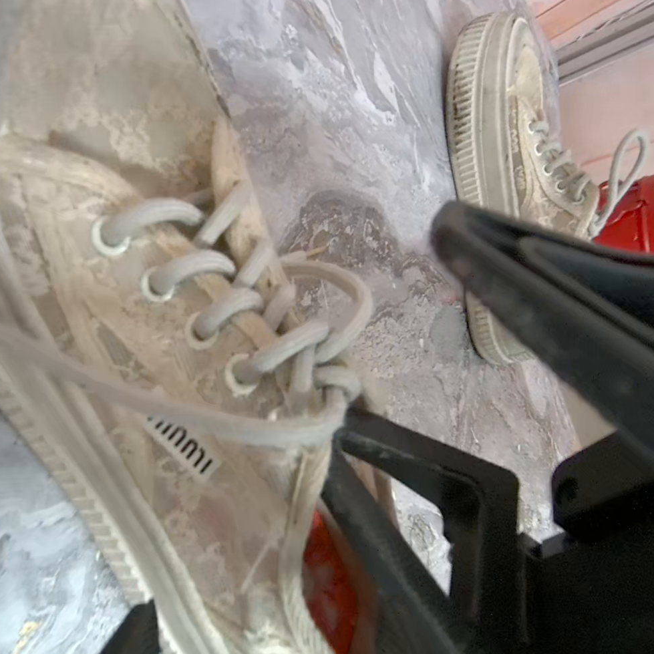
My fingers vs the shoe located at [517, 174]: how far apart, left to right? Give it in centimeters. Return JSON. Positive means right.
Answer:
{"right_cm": 17.9}
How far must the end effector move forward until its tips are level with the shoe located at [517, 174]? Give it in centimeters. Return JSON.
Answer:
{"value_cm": 28.0}
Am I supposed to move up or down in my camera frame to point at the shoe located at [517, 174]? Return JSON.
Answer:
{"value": "up"}
